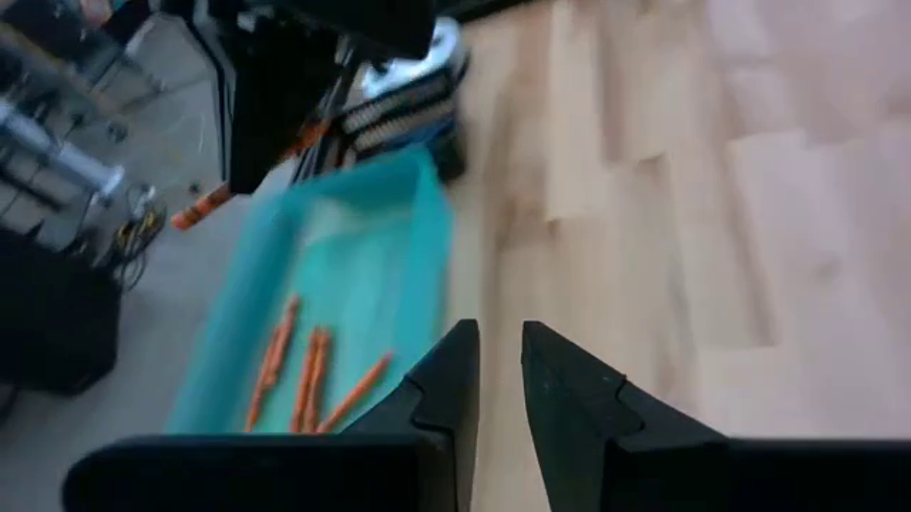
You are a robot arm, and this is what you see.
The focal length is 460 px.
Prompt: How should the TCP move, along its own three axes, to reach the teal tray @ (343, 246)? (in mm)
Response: 122 to the left, 83 down, 322 forward

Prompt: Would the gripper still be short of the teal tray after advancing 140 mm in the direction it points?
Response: yes

